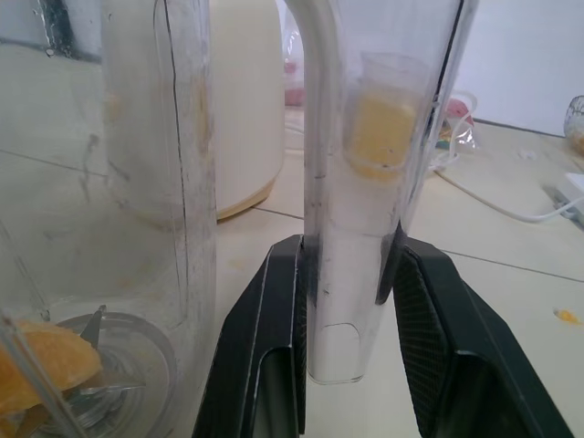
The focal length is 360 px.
point [396, 199] depth (from camera) (mm) ... 69
point [450, 400] depth (from camera) (mm) ... 62
point [327, 338] depth (from camera) (mm) ... 94
point [297, 265] depth (from camera) (mm) ... 75
